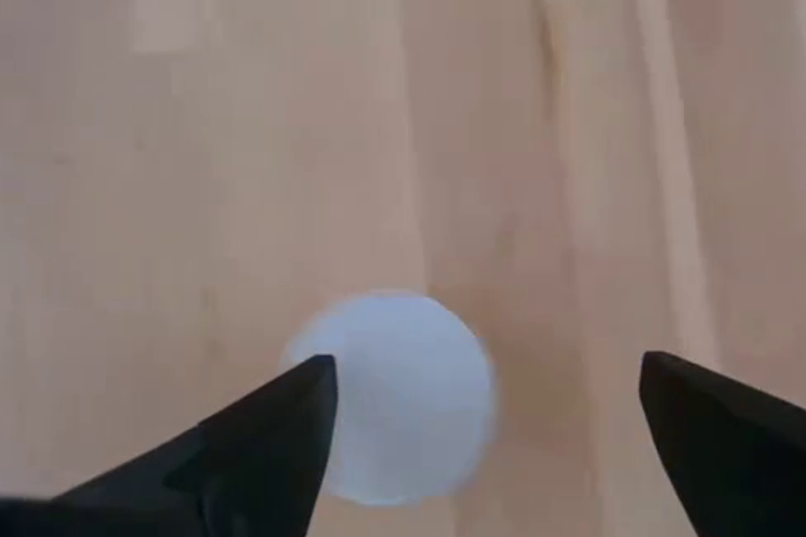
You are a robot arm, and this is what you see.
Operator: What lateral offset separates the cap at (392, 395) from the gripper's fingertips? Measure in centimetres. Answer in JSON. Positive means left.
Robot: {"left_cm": 2.2}
